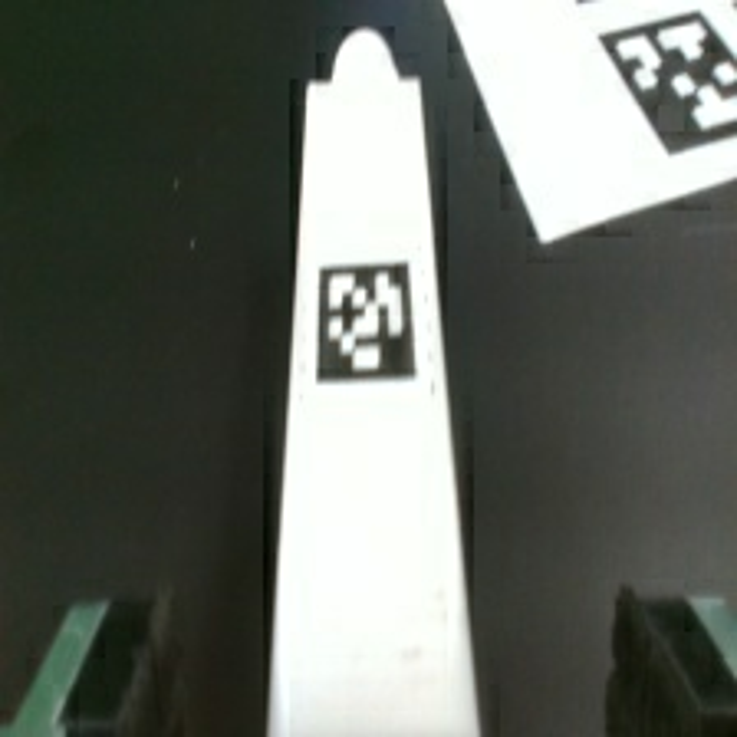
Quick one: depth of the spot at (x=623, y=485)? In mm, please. I'd say 128 millimetres.
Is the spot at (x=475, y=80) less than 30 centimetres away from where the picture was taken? yep
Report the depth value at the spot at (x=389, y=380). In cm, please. The camera is 10.3 centimetres from the spot at (x=389, y=380).
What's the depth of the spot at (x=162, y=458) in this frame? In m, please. Looks like 0.135 metres.
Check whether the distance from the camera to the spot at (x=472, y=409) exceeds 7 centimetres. yep
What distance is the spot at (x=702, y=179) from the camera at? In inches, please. Roughly 6.8 inches from the viewpoint.
